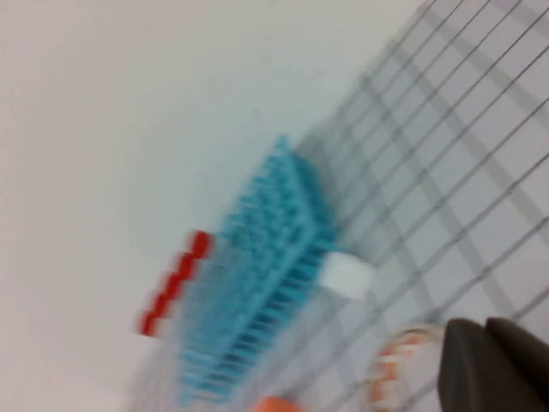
Camera distance of the spot at pixel [98, 196], in cm?
61.4 cm.
Which is further off, the spot at pixel [414, 145] or the spot at pixel [146, 55]?
The spot at pixel [146, 55].
How far is the spot at pixel [272, 123] from where the picture was taken, in cm?
56.8 cm.
The spot at pixel [42, 284] and the spot at pixel [360, 27]: which one is nearer to the camera?
The spot at pixel [360, 27].
How far is the spot at pixel [481, 378] from where the picture was taken, in cm?
8.5 cm.
